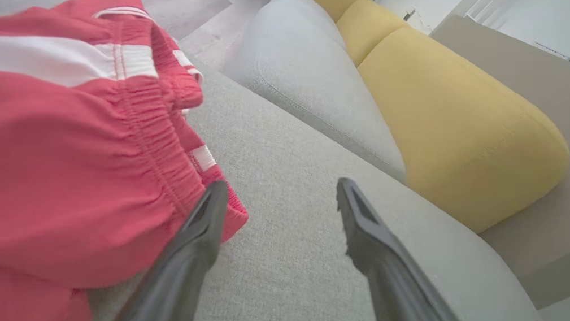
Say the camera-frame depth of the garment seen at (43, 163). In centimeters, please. The camera is 10.8 centimeters from the garment seen at (43, 163).
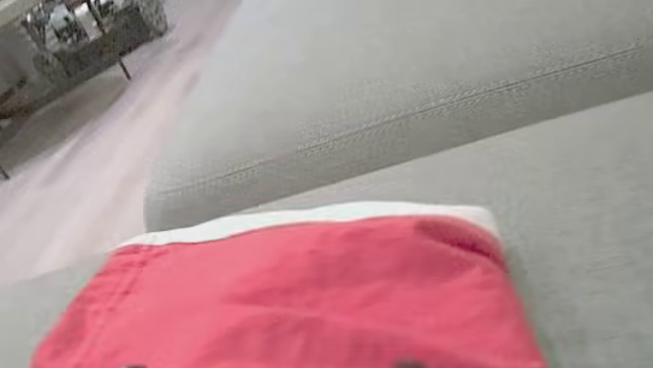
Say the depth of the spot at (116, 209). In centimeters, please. The camera is 152.2 centimeters from the spot at (116, 209).
